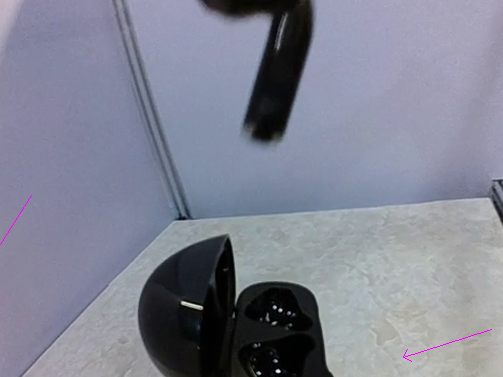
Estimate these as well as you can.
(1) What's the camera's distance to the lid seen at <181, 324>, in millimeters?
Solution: 62 mm
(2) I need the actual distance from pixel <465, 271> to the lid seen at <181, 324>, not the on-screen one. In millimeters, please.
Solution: 492 mm
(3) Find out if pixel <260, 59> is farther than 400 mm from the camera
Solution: Yes
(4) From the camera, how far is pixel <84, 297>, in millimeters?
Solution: 625 mm
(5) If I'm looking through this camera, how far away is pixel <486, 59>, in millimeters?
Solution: 548 mm
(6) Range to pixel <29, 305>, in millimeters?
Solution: 515 mm
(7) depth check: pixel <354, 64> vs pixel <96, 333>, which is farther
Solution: Pixel <354, 64>
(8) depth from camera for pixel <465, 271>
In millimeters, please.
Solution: 436 mm
